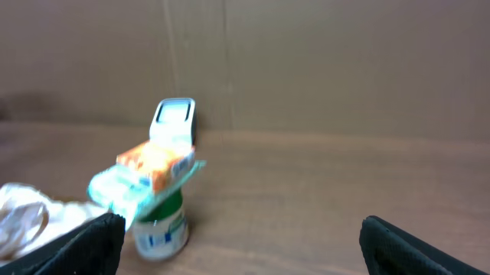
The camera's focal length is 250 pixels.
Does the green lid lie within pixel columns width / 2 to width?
no
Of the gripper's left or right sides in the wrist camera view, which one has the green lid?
left
